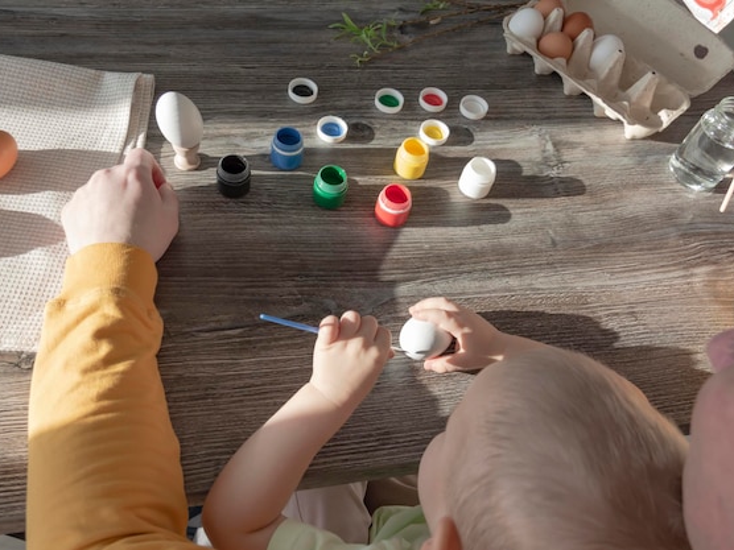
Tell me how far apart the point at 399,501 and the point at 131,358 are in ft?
1.44

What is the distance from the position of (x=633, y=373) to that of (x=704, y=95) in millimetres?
568

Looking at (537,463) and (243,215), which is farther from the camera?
(243,215)

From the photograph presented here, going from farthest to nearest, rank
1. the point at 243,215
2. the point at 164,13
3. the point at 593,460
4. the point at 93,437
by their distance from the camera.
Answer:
the point at 164,13
the point at 243,215
the point at 93,437
the point at 593,460

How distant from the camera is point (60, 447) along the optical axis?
597 millimetres

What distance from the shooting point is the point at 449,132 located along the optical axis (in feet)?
3.13

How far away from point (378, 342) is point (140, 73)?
51 centimetres

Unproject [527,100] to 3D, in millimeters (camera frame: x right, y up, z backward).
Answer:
(245, 267, -1032)

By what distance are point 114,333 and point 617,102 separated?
79cm

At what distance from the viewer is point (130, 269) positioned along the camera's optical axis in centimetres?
70

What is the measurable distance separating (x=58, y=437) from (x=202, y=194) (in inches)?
13.4

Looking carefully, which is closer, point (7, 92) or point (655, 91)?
point (7, 92)

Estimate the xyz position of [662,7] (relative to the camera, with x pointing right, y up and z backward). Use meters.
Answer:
(0.47, 0.43, -1.08)

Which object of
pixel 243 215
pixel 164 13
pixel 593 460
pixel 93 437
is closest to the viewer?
pixel 593 460

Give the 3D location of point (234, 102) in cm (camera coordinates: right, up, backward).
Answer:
(-18, 24, -92)

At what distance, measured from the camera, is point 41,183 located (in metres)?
0.80

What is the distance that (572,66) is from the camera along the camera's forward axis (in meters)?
1.05

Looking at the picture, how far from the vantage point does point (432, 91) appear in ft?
3.27

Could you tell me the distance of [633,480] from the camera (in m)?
0.48

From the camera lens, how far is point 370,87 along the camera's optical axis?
3.23 feet

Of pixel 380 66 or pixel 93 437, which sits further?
pixel 380 66

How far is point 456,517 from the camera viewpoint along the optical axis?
1.70 feet

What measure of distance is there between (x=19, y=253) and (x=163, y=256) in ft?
0.50
